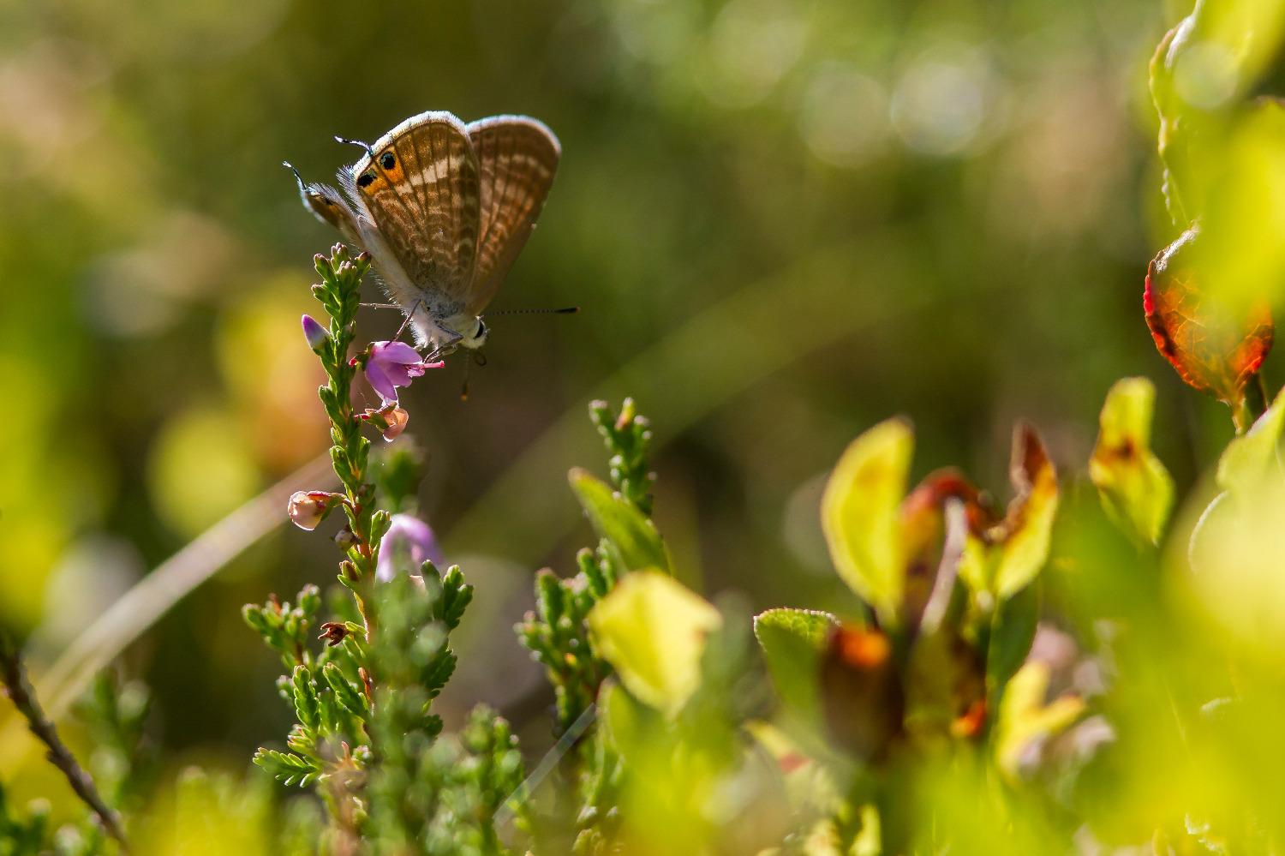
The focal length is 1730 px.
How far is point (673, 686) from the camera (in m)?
0.124
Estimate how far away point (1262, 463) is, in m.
0.120
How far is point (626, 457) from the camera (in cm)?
16.5
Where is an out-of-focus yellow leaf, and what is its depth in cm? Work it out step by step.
Location: (870, 514)
Edges: (878, 424), (883, 625)
Size in pixels = √((883 - 878)² + (625 - 424)²) = 201 px
True size ≈ 1.4 cm
Depth = focal length × true size / size in pixels = 1730 × 1.4 / 201 = 12.0 cm
